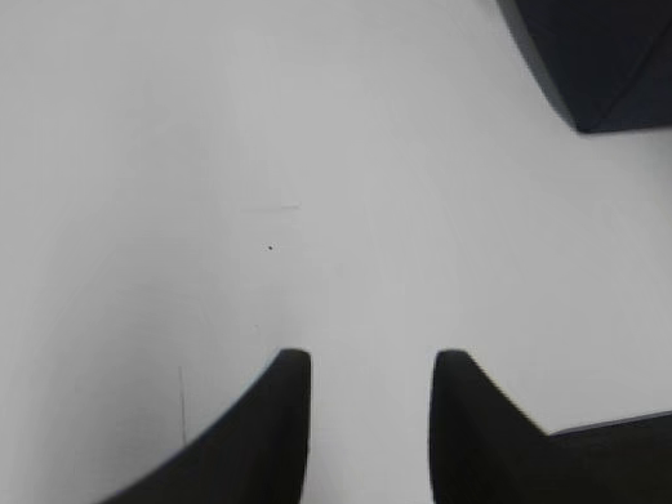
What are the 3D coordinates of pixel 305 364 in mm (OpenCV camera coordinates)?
(-5, 19, 108)

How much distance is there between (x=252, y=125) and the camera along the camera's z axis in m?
0.431

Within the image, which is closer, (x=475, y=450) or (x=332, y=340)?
(x=475, y=450)

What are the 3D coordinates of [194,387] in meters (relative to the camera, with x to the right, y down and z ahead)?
(-0.075, 0.072, 0.345)

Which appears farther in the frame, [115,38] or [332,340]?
[115,38]

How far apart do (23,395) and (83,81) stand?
0.219 m

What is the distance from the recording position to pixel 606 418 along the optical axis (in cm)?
33.6

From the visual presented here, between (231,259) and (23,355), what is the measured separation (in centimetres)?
12.0

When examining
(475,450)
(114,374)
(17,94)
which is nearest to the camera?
(475,450)

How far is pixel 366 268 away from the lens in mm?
379

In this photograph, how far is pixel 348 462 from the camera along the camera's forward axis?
0.326m

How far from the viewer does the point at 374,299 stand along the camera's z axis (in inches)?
14.55

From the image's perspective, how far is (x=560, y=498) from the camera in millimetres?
70

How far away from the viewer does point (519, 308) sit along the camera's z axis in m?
0.367

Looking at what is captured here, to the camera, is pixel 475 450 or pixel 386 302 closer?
pixel 475 450

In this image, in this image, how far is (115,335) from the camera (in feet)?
1.176

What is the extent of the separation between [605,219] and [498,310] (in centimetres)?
9.8

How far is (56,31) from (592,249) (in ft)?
1.321

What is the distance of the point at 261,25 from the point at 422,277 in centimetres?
23.7

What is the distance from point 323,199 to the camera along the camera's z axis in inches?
15.86

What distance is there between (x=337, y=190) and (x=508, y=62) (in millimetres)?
170

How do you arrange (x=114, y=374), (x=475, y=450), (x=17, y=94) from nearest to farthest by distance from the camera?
(x=475, y=450)
(x=114, y=374)
(x=17, y=94)

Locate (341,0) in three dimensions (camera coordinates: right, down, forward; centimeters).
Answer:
(0.4, -19.5, 49.1)
